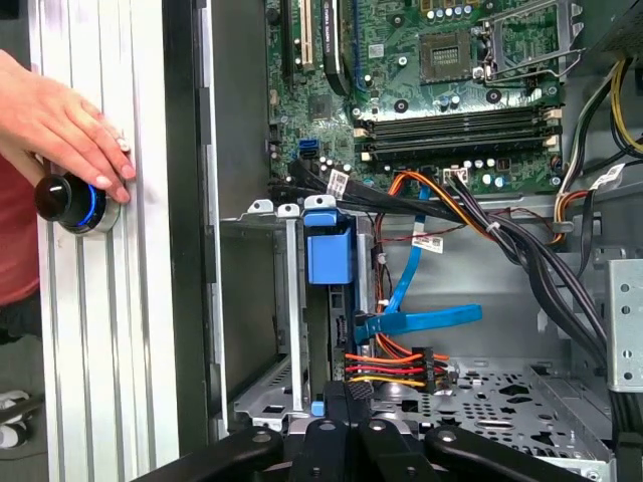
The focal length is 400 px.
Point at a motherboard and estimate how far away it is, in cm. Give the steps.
Pixel: (385, 87)
Endpoints: (269, 97), (562, 97)
Size in pixels = 562 - 269 = 293 px
Actual size ≈ 24.4 cm
Distance = focal length · actual size / size in pixels = 400 · 24.4 / 293 = 33.3 cm
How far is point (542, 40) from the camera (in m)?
0.316
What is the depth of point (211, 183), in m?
0.219
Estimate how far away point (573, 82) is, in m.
0.321
